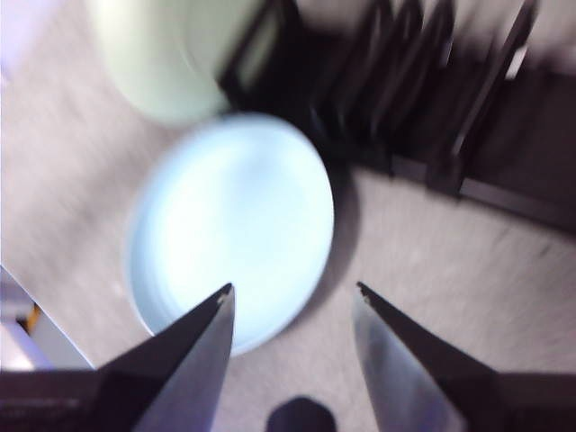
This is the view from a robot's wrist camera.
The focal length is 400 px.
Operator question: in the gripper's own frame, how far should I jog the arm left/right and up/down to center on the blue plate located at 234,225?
left 2.1 in and down 2.6 in
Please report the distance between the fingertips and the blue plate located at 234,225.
9.0 in
